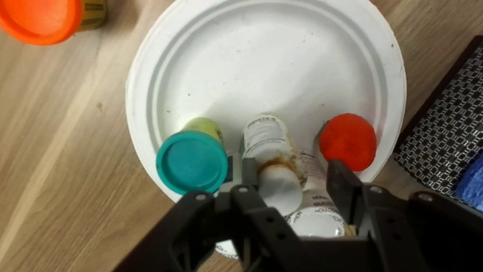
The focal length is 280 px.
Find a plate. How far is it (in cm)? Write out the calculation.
Position in the image: (279, 64)
Edges: (125, 106), (405, 77)
Apparent size = sqrt((405 - 125)^2 + (106 - 77)^2) = 281 px
Actual size: about 21.4 cm
Depth = focal length * actual size / apparent size = 280 * 21.4 / 281 = 21.3 cm
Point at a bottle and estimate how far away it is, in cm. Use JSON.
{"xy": [266, 138], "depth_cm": 18.7}
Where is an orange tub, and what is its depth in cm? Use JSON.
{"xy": [45, 19], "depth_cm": 16.2}
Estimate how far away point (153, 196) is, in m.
0.269
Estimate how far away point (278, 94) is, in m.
0.229
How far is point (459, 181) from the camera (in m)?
0.188
